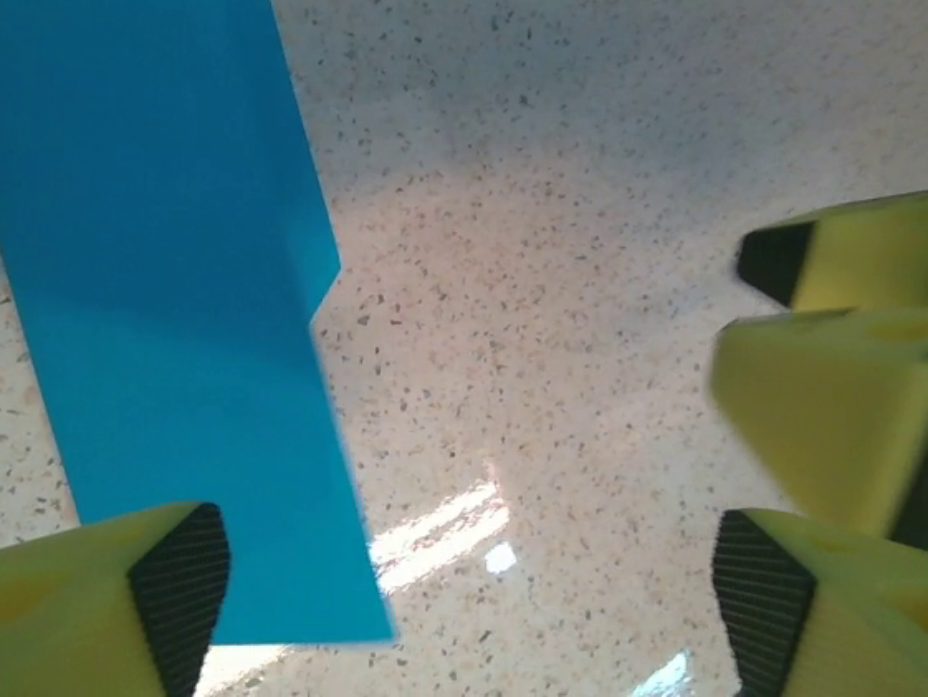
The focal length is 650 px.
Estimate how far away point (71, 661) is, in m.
0.063
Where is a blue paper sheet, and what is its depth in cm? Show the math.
Location: (124, 100)
Opposite edges: (25, 331), (331, 240)
Span in the image = sqrt((331 - 25)^2 + (331 - 240)^2) = 319 px
Real span ≈ 9.5 cm
Distance from the camera = focal length * real span / span in the image = 650 * 9.5 / 319 = 19.4 cm
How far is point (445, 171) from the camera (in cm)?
24.5
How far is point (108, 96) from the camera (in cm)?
18.1
